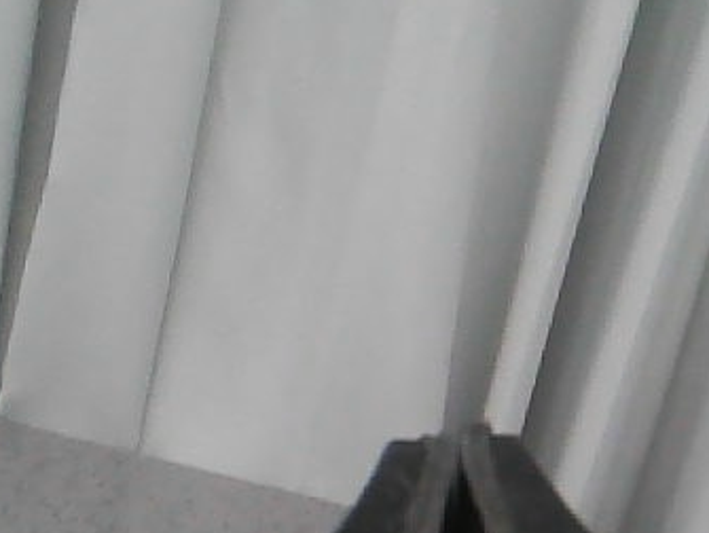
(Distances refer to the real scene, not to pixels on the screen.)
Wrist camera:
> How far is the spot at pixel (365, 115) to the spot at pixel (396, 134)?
23 mm
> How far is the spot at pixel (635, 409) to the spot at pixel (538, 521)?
624 mm
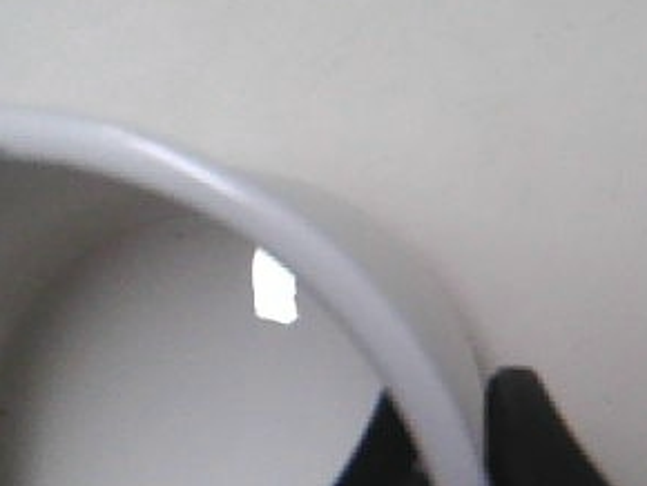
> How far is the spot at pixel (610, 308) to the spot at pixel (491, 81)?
49 mm
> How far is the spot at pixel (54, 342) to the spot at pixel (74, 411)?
11 mm
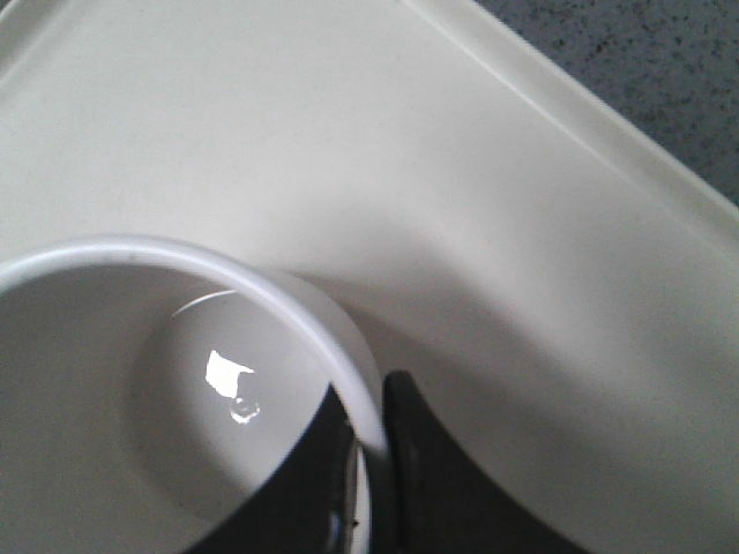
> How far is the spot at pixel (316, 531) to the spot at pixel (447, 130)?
145 mm
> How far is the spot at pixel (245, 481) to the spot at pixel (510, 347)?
90 mm
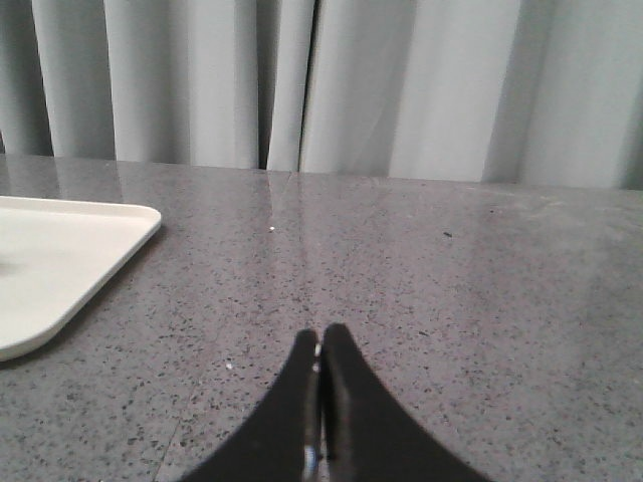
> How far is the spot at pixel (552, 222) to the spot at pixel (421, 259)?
187 mm
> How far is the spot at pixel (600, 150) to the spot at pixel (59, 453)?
659 mm
